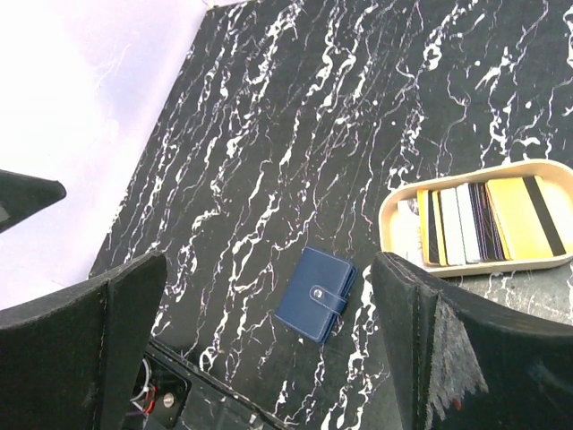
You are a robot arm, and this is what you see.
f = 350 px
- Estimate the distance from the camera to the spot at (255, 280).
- 51.1 centimetres
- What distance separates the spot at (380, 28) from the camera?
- 55.1 centimetres
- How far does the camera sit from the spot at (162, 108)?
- 79.1 centimetres
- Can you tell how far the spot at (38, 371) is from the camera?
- 6.9 centimetres
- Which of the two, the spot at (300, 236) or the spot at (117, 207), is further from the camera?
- the spot at (117, 207)
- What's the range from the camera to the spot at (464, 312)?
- 8.0 centimetres
